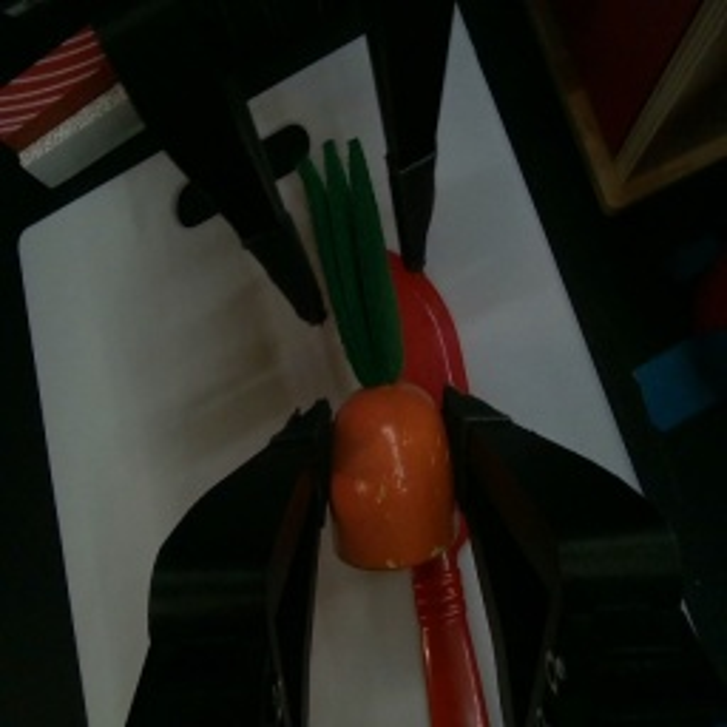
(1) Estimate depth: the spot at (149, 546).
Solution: 22.3 cm
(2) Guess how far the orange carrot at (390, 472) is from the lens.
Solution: 11.6 cm
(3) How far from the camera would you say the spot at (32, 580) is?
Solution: 22.9 cm
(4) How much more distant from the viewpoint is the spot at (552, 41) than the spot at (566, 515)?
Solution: 16.0 cm
